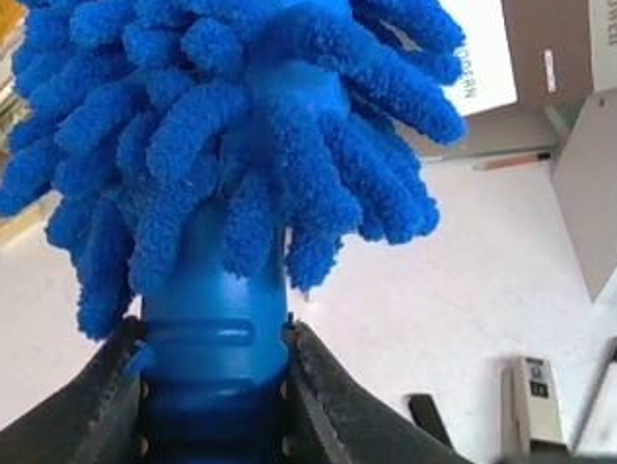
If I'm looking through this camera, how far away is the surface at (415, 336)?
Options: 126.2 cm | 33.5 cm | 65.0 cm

65.0 cm

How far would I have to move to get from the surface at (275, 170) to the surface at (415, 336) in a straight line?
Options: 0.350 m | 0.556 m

0.556 m

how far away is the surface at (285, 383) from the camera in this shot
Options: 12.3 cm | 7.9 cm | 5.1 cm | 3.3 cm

12.3 cm

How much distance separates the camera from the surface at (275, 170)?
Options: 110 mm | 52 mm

110 mm

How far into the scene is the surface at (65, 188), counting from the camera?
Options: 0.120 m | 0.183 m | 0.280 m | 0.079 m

0.120 m

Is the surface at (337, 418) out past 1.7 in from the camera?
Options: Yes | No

Yes

